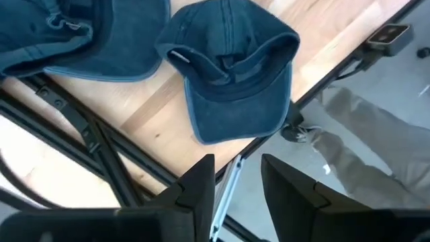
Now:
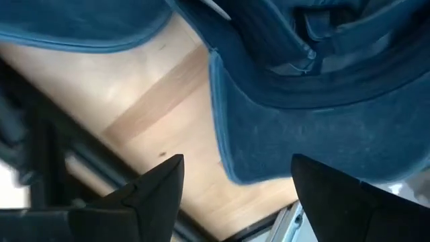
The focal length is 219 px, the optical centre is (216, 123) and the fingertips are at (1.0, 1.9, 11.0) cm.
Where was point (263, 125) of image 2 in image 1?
[211, 111]
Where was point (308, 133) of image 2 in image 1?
[234, 113]
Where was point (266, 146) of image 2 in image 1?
[215, 122]
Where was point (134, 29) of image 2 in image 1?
[146, 69]
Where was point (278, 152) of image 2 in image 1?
[221, 125]
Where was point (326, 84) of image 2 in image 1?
[239, 87]
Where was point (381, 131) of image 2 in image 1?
[265, 107]
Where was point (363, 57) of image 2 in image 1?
[253, 73]
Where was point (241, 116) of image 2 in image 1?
[200, 107]
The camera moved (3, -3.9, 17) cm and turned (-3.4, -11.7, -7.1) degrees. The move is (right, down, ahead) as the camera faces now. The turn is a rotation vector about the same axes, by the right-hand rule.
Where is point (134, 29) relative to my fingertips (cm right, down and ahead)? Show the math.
Match in image 1: (146, 69)
Lens distortion: small
With the camera's turn undone = (146, 69) rotated by (3.4, 11.7, 7.1) degrees = (200, 52)
Parallax in x = 200 - 134 = 66 px
Pixels from centre = 200 - 216 = -16 px
Depth = (focal length * move right - pixels from centre * move ahead) / parallax = (219 * 3 - (-16) * 17) / 66 = (657 - (-272)) / 66 = 929 / 66 = 14.1 cm
Right of the camera = (x - centre x) * depth / focal length = (134 - 216) * 14.1 / 219 = -5.3 cm
Down from the camera = (y - centre y) * depth / focal length = (29 - 123) * 14.1 / 219 = -6.1 cm
Offset = (right, down, depth) - fingertips = (-5.3, -6.1, 14.1) - (1.0, 1.9, 11.0) = (-6.3, -8.0, 3.1) cm
Would the fingertips close on that exact spot? no
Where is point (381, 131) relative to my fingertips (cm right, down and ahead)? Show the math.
Match in image 1: (265, 107)
Lens distortion: small
With the camera's turn undone = (265, 107) rotated by (3.4, 11.7, 7.1) degrees = (318, 102)
Parallax in x = 318 - 381 = -63 px
Pixels from centre = 318 - 216 = 102 px
Depth = (focal length * move right - pixels from centre * move ahead) / parallax = (219 * 3 - 102 * 17) / (-63) = (657 - 1734) / (-63) = -1077 / (-63) = 17.1 cm
Right of the camera ~ 13.1 cm
Down from the camera ~ 0.6 cm
Offset = (right, down, depth) - fingertips = (13.1, 0.6, 17.1) - (1.0, 1.9, 11.0) = (12.1, -1.3, 6.1) cm
Would the fingertips close on that exact spot? no
